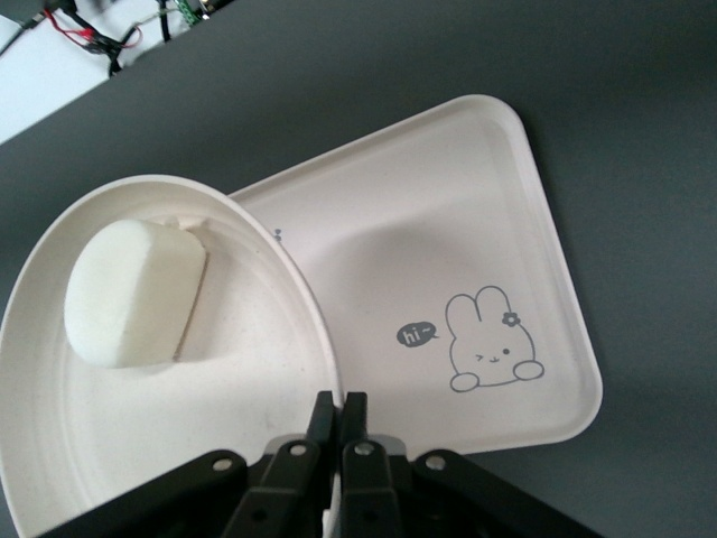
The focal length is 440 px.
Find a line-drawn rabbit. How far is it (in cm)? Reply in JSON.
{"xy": [491, 346], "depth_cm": 27.7}
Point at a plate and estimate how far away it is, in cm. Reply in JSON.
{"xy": [417, 229], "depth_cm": 29.9}
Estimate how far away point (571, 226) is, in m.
0.27
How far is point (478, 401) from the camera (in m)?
0.28
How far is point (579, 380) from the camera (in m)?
0.26
